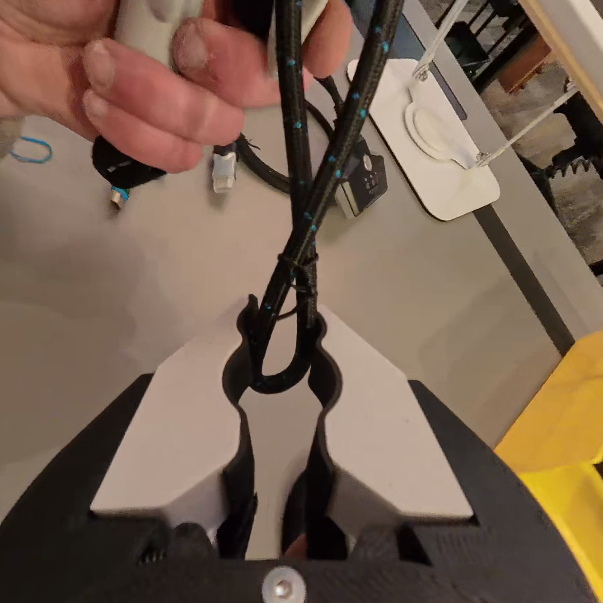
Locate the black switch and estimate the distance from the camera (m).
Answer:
(362, 179), 0.355 m

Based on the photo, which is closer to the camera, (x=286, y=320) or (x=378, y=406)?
(x=378, y=406)

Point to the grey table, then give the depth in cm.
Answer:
[36, 306], 22.5 cm

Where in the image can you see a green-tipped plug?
[118, 195]

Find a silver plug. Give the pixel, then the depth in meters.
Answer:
(224, 172), 0.312 meters

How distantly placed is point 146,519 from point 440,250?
0.429 metres

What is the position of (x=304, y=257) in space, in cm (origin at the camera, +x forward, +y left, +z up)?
(10.8, 0.0, 1.2)

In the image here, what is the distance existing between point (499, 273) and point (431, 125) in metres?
0.206

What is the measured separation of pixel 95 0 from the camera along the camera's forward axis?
0.437 feet

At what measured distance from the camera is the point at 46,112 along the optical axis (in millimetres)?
159

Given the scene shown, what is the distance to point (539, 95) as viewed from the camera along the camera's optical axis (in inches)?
107.70

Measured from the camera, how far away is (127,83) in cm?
13.2

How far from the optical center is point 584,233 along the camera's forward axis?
2.329m

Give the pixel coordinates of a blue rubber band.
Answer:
(31,151)

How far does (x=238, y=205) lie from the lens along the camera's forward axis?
32.8 centimetres

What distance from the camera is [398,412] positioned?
0.083 m

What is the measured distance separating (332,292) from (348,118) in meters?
0.248

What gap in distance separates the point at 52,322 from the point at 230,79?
0.605 feet

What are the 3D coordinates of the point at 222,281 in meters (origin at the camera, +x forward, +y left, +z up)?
(0.293, 0.065, 0.014)

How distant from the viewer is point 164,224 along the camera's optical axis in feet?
0.945

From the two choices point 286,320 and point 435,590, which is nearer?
point 435,590
